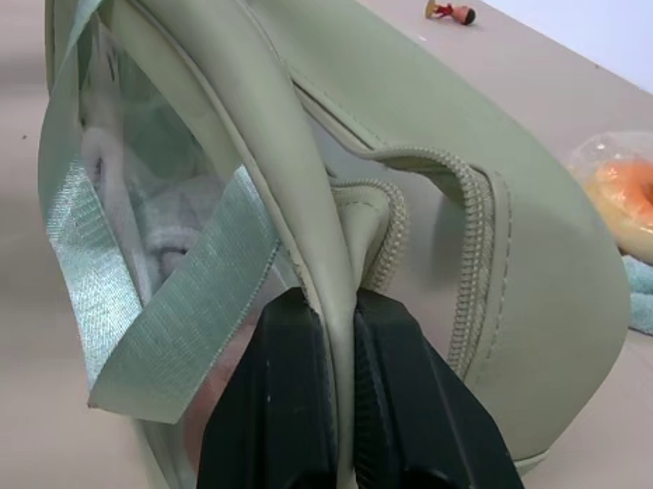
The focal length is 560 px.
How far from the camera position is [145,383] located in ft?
0.414

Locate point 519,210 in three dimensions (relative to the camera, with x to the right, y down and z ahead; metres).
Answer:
(0.035, -0.006, 0.104)

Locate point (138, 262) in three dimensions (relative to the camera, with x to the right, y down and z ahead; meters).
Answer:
(-0.062, 0.006, 0.178)

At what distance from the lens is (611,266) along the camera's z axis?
11.7 centimetres

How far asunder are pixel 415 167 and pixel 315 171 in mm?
23

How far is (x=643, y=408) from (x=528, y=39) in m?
0.573

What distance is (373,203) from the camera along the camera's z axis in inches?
3.84

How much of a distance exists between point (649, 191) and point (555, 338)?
0.315 metres

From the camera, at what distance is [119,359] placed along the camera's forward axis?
0.124 metres

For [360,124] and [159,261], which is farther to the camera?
[159,261]

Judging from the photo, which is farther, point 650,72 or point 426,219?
point 650,72

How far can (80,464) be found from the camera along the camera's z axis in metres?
0.199

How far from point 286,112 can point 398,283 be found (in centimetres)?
3.7

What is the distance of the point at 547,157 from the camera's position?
0.386ft

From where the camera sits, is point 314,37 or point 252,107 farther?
point 314,37

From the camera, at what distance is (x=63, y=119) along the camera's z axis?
0.187 m

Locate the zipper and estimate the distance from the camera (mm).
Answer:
(470, 262), 101 mm

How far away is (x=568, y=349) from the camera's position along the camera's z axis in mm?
115
